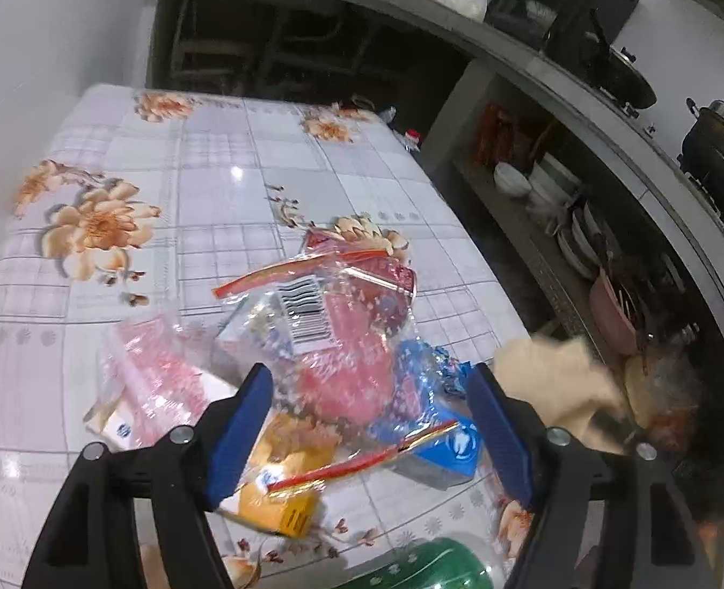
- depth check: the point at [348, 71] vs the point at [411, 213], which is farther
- The point at [348, 71].
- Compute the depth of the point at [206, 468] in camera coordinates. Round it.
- 6 centimetres.
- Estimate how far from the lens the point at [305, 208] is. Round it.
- It's 35 centimetres away.
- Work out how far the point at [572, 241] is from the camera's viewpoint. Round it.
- About 79 centimetres.
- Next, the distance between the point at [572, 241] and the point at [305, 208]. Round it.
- ~79 centimetres
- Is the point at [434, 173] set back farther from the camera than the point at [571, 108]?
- Yep
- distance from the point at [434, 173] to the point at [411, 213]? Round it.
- ~73 centimetres
